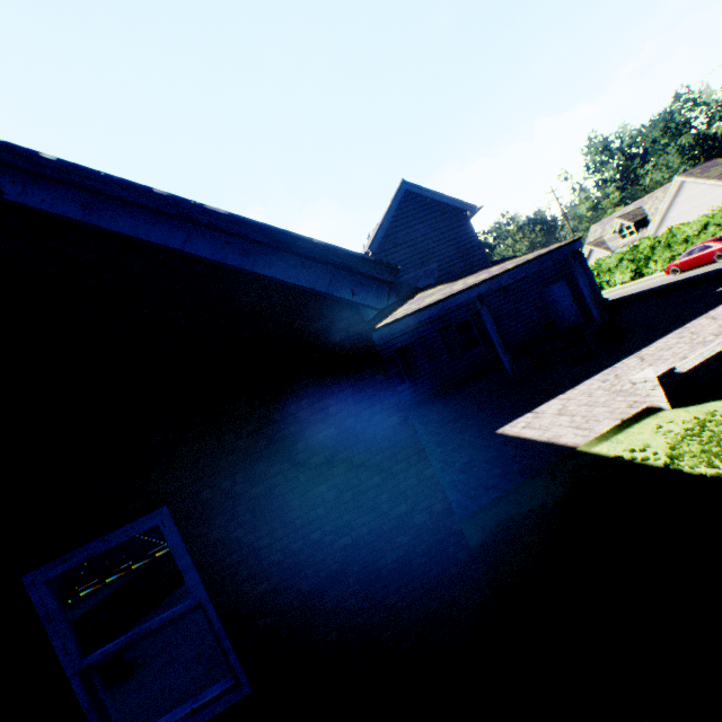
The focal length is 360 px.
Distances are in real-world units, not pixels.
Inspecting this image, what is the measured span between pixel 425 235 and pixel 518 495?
1361 cm

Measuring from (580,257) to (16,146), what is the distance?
823 inches

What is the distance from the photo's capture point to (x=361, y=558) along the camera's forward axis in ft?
10.0

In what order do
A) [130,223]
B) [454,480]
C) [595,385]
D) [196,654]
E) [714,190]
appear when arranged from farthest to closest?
[714,190], [595,385], [454,480], [196,654], [130,223]

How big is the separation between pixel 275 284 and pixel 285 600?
103 inches

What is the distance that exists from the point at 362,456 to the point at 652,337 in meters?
10.5

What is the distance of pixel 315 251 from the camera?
8.52ft

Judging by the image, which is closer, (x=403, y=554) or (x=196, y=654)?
(x=403, y=554)

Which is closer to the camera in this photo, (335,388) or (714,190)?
(335,388)

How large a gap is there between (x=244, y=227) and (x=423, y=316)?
28.6 feet

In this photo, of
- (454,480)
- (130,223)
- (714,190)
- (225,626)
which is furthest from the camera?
(714,190)

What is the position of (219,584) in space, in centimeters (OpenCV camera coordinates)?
(-111, 176, 284)

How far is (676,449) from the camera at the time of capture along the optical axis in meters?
4.91

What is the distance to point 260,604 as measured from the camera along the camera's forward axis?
2.88 metres

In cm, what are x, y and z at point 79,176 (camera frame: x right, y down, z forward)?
(-182, -120, 234)

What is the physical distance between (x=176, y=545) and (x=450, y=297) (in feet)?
32.1

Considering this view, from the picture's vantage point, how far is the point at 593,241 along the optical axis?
4894 cm

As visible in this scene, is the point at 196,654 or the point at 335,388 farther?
the point at 196,654

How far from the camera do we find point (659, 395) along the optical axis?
6.17 meters

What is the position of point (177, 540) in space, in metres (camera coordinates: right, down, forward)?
(-1.42, 1.39, 2.80)

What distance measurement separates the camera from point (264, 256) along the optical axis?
2.61 metres

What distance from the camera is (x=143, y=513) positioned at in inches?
109

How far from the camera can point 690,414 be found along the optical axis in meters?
5.72
